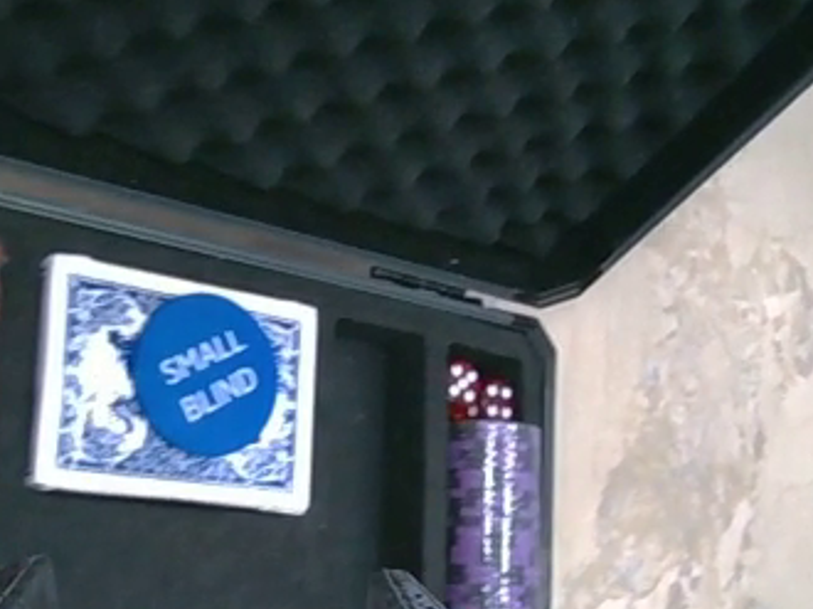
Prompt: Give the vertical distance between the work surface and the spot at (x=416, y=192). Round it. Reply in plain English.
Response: Relative to the work surface, the height of the spot at (x=416, y=192) is 8 cm.

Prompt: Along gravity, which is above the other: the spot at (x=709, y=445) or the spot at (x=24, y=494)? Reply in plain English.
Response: Of the spot at (x=709, y=445) and the spot at (x=24, y=494), the spot at (x=24, y=494) is higher.

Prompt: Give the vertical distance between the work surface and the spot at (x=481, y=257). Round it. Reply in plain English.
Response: Measured up from the work surface, the spot at (x=481, y=257) is at 6 cm.

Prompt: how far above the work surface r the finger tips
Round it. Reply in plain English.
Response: To bring its tips level with the work surface, the hand must descend 20 cm.

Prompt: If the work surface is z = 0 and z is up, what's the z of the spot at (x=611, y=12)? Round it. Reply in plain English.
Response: Measured up from the work surface, the spot at (x=611, y=12) is at 13 cm.

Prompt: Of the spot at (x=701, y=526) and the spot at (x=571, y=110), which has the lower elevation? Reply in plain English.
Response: The one that's lower is the spot at (x=701, y=526).

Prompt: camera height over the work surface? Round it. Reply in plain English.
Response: The camera is 33 cm above the work surface.

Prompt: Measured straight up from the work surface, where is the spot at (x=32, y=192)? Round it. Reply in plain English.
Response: The spot at (x=32, y=192) is 5 cm above the work surface.

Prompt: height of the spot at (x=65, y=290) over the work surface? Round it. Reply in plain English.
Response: Measured up from the work surface, the spot at (x=65, y=290) is at 6 cm.

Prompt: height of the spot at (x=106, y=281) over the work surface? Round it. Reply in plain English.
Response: The spot at (x=106, y=281) is 6 cm above the work surface.

